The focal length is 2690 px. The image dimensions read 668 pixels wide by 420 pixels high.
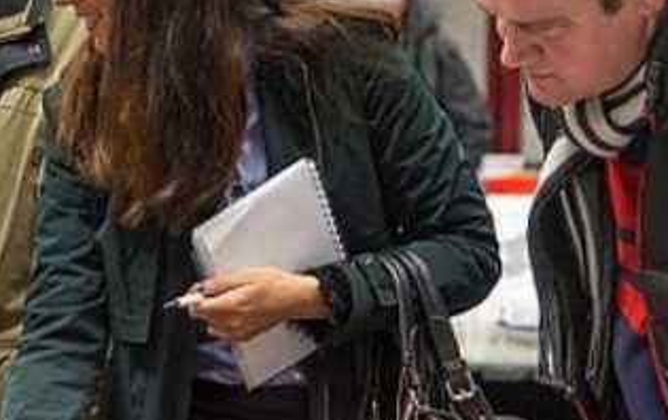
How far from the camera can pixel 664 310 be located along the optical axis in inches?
111

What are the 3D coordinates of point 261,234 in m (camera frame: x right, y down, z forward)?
(-0.08, 0.03, 3.06)

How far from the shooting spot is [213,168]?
121 inches

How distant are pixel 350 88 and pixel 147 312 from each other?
35 cm

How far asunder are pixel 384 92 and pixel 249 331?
34 centimetres

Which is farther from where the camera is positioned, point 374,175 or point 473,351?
point 473,351

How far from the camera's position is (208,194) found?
10.1 feet

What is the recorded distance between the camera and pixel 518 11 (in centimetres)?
272

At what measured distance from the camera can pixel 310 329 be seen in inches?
121

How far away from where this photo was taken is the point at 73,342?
3101 millimetres

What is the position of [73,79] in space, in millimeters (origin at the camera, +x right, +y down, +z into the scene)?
(-306, -153, 3148)

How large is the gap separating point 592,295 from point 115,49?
2.00ft

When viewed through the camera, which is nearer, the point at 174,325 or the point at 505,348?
the point at 174,325

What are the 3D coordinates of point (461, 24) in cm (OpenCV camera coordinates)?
(54, -78, 1141)

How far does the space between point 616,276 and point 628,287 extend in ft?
0.09

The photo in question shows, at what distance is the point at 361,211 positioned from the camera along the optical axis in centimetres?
314

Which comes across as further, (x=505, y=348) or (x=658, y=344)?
(x=505, y=348)

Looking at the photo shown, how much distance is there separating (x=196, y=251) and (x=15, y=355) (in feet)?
0.83

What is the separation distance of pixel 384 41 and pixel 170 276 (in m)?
0.38

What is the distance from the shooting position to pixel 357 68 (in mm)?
3122

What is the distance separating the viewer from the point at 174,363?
10.2ft
